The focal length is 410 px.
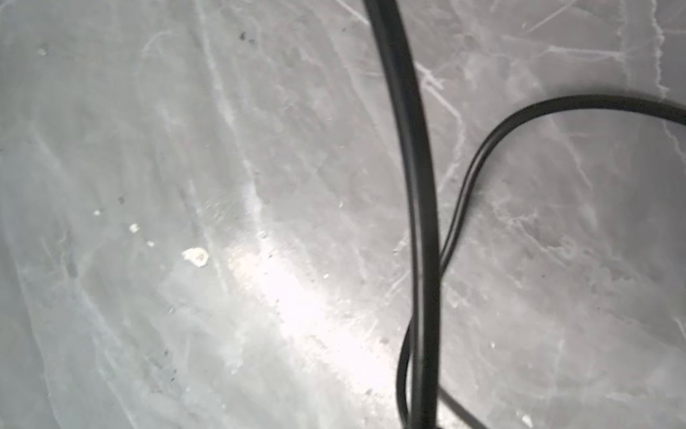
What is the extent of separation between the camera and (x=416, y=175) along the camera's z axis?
0.248ft

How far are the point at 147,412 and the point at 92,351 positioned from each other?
44mm

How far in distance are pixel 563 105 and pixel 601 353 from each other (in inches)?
3.90

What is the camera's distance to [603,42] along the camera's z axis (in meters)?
0.15

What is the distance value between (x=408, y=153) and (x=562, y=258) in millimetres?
121

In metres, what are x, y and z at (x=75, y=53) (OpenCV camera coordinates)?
(-0.127, -0.071, 0.235)

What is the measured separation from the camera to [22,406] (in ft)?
0.87

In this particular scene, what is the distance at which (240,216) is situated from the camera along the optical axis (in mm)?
211

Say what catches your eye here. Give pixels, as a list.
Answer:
- cord (413,127)

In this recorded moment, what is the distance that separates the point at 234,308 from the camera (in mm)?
215

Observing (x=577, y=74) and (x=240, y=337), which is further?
(x=240, y=337)

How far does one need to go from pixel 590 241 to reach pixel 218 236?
0.17 metres

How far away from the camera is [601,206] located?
0.15 metres

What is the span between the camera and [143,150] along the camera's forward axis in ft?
0.74

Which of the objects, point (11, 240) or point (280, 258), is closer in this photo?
point (280, 258)

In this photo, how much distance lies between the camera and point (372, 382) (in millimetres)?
193

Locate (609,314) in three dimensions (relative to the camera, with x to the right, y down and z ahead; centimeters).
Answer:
(11.3, 3.9, 15.5)

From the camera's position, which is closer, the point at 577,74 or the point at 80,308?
the point at 577,74
